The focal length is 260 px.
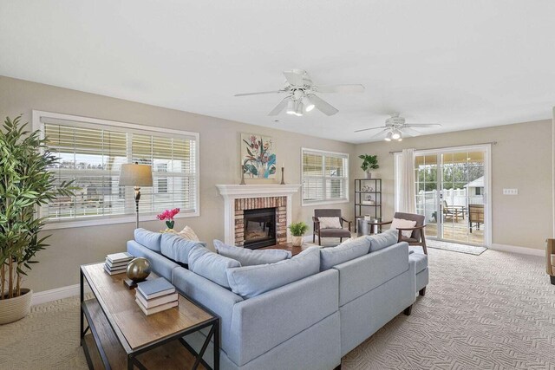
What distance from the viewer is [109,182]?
3.64 metres

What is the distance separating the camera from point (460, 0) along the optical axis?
1721 mm

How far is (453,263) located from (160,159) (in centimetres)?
517

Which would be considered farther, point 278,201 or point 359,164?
point 359,164

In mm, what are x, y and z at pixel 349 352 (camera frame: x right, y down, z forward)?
(572, 1339, 2109)

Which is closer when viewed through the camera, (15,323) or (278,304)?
(278,304)

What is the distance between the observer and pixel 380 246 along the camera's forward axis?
2.54 m

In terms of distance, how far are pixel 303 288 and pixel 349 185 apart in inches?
247

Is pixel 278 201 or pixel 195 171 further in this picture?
pixel 278 201

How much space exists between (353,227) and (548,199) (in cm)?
400

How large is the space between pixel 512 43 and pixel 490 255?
4.29 meters

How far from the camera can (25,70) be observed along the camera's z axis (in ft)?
9.06

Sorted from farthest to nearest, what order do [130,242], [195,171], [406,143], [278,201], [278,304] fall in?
[406,143] > [278,201] > [195,171] > [130,242] > [278,304]

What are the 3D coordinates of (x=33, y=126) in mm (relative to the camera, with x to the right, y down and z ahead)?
(-2831, -674, 3059)

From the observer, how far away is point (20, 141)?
3012 mm

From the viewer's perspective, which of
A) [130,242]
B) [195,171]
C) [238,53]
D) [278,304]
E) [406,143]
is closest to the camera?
[278,304]

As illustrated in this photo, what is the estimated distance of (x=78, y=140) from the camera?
3377 millimetres

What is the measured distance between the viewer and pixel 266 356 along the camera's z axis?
149 cm

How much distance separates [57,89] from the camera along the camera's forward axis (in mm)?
3215

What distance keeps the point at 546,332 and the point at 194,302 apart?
3246 millimetres

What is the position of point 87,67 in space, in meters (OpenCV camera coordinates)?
(-1.94, -1.20, 2.69)

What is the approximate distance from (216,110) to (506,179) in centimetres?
578

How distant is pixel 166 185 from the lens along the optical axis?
13.7 ft
